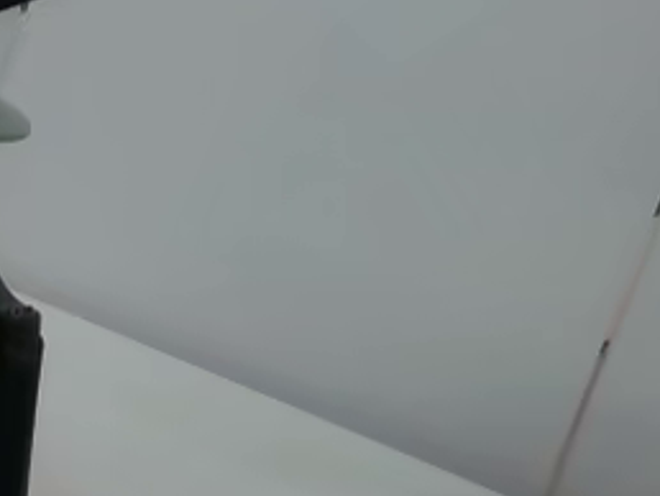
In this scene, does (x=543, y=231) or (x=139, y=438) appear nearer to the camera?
(x=139, y=438)

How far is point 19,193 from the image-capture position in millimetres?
957

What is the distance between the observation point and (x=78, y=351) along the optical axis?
86.7 centimetres

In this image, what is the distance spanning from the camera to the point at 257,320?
0.930 meters

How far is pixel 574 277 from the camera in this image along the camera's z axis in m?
0.885

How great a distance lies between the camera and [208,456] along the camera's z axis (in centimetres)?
77.1

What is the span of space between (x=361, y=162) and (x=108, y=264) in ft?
0.560

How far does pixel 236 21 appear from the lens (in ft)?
3.001

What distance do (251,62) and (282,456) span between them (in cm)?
24.3

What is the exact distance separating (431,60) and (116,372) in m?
0.251

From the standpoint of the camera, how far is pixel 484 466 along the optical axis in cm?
90.6

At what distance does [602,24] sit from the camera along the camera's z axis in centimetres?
87.0

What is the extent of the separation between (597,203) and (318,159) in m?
0.160

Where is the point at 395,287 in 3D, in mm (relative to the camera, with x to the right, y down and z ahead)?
(38, 23, 909)

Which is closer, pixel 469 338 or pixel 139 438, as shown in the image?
pixel 139 438

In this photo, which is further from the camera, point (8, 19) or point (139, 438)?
point (8, 19)

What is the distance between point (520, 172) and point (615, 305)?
0.296 ft

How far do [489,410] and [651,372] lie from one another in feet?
0.301

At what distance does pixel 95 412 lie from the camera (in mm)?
777

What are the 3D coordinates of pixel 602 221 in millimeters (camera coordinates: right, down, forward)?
(151, -15, 879)

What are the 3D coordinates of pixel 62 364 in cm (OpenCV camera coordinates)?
(-14.4, 6.3, 83.5)
